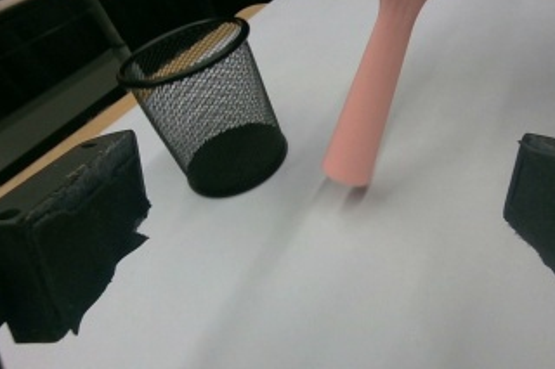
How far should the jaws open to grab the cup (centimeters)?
7.6 centimetres.
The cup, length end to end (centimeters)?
12.4 centimetres.
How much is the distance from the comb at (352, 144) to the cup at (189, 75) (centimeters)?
10.1 centimetres.
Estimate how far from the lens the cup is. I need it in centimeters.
21.6 centimetres.
